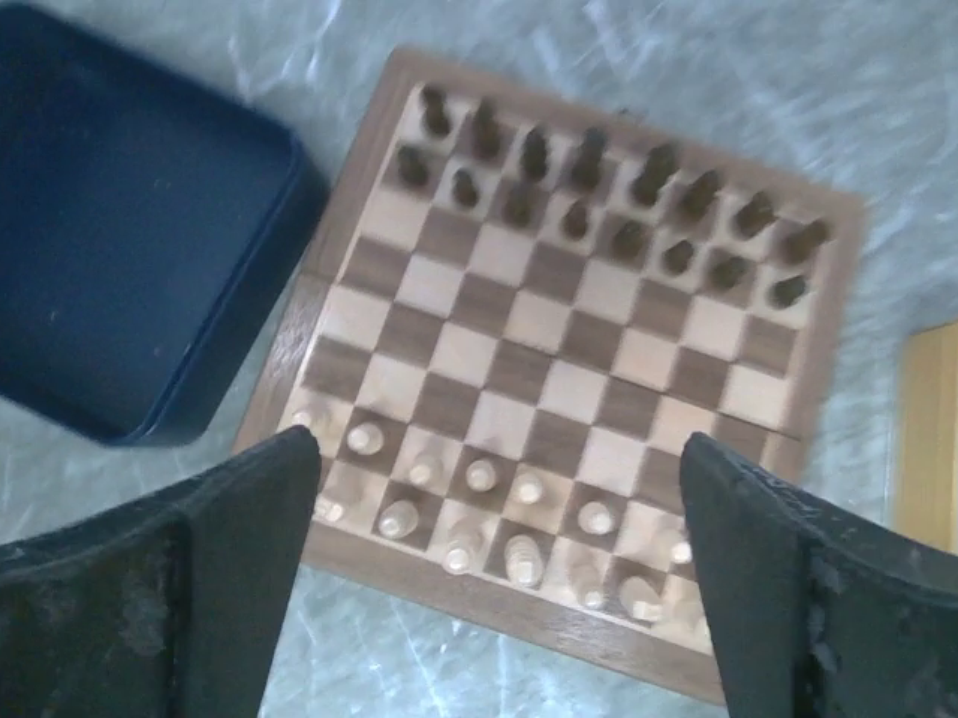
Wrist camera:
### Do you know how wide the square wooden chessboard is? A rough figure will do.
29cm

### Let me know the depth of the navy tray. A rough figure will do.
38cm

